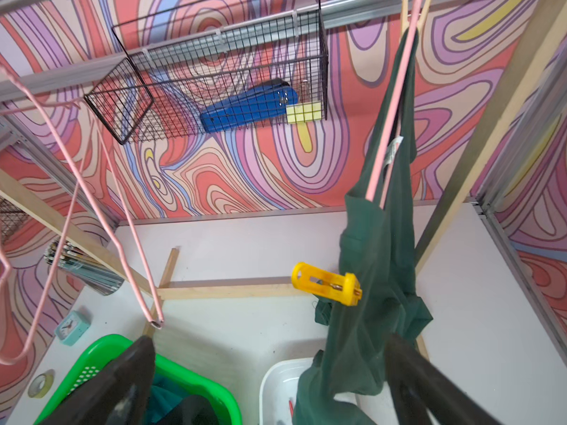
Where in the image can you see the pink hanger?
[389, 125]

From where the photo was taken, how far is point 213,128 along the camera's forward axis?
379 millimetres

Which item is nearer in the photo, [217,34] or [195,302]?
[217,34]

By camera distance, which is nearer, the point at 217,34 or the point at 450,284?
the point at 217,34

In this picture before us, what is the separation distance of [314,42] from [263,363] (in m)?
0.60

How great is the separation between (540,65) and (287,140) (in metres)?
0.47

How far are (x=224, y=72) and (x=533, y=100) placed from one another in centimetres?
61.8

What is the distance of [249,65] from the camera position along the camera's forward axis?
0.48 metres

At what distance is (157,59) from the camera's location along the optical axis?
438 millimetres

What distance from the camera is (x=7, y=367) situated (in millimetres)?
554

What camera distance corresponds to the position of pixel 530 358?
440 millimetres

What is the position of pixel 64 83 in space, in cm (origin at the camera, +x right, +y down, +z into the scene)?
(-46.6, -25.5, 47.9)

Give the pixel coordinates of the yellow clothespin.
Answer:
[326, 285]

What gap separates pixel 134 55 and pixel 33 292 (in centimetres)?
66.4

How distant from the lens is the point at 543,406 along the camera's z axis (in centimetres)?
40.2

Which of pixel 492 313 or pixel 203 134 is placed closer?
pixel 492 313

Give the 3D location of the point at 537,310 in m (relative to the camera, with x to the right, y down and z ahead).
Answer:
(0.496, 0.180, 0.496)

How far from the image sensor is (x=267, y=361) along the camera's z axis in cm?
49.7

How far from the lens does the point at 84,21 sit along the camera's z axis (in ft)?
1.42

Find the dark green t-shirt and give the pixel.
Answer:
[376, 239]
